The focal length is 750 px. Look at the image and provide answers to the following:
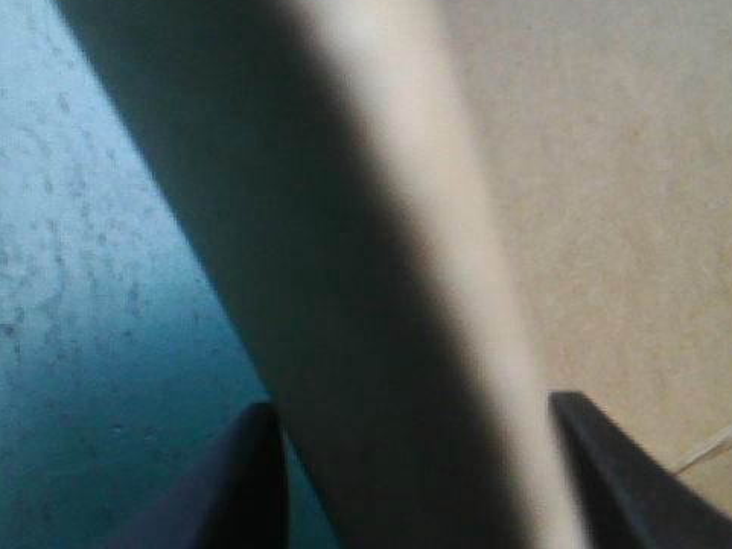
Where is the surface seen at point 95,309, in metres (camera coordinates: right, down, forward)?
(-0.093, 0.012, 0.266)

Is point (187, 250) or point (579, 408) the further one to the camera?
point (187, 250)

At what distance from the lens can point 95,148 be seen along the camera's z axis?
28.0 centimetres

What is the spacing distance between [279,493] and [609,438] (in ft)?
0.155

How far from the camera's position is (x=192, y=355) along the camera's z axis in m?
0.275

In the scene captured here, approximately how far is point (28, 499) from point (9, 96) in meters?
0.137

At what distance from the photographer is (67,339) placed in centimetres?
25.9

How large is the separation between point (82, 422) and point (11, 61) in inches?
5.11

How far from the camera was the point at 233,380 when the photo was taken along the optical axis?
0.278m

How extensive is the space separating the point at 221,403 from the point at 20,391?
2.51 inches

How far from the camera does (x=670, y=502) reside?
83mm

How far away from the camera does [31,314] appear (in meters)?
0.257

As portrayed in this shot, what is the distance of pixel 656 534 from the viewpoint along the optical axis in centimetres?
7.7

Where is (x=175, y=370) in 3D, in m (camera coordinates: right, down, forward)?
(-0.067, 0.034, 0.271)

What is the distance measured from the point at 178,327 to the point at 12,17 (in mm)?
127

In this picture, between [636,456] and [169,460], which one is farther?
[169,460]

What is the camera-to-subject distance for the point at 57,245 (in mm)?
266

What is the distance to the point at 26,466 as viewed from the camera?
24.3cm

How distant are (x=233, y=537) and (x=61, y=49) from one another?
245 mm

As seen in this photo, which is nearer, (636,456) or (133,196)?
(636,456)

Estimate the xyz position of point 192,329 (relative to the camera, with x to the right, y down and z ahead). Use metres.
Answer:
(-0.063, 0.020, 0.278)
